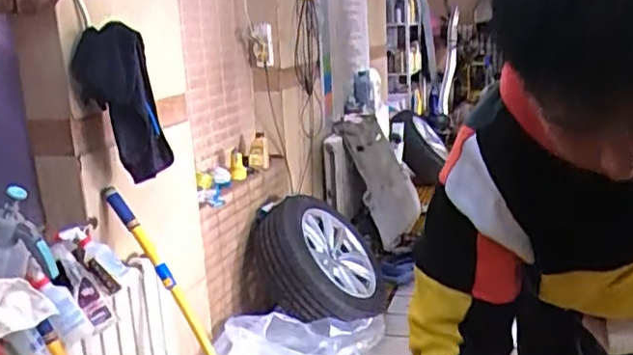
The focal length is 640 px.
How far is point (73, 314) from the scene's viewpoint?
5.358 ft

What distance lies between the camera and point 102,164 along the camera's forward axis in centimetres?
197.1

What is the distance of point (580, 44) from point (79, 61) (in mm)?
1616

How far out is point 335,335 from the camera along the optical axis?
2.806 m

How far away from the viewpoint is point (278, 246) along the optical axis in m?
2.959

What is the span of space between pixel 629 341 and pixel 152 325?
5.041 feet

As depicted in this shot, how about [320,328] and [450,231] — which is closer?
[450,231]

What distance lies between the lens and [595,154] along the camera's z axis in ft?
1.963

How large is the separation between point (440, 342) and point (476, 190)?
219mm

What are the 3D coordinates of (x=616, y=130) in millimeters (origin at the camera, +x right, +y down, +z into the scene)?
(255, -40, 543)

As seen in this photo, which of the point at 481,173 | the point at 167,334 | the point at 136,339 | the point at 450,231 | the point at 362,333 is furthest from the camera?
the point at 362,333

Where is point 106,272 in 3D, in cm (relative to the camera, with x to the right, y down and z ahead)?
(-58.6, 26.6, 178.7)

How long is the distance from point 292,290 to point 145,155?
1.192 metres

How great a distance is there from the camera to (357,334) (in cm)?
277.3

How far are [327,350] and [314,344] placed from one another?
65 mm

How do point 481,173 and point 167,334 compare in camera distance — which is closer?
point 481,173

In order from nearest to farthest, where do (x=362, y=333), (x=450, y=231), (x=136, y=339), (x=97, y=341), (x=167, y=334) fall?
(x=450, y=231) < (x=97, y=341) < (x=136, y=339) < (x=167, y=334) < (x=362, y=333)

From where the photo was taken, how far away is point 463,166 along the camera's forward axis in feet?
2.566

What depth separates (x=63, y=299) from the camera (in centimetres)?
163.4

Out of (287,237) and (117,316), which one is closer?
(117,316)

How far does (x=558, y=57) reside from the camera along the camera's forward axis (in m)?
0.587

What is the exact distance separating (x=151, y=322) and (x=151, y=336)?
0.044m

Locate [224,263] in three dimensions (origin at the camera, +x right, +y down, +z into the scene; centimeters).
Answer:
(-41.4, 38.9, 287.4)
